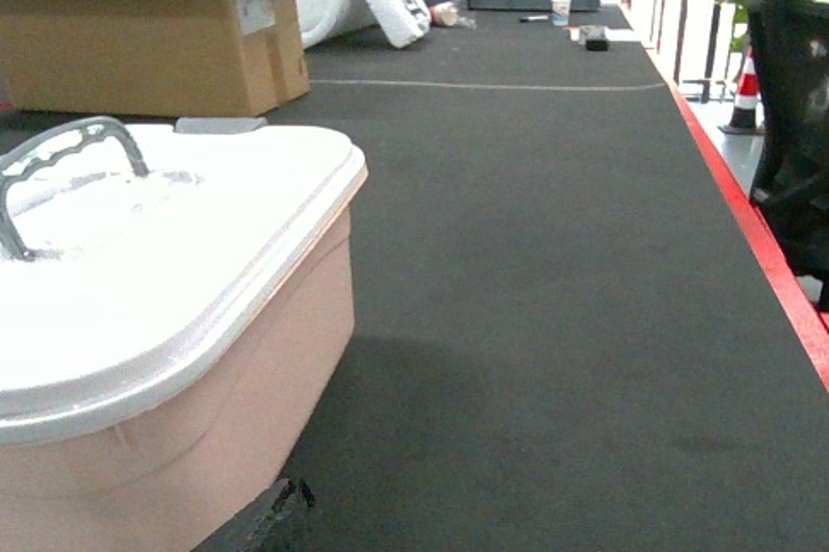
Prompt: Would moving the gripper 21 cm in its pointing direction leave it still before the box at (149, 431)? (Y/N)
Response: N

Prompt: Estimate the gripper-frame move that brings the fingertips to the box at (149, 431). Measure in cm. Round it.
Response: 15 cm to the left, then 9 cm down, then 13 cm forward

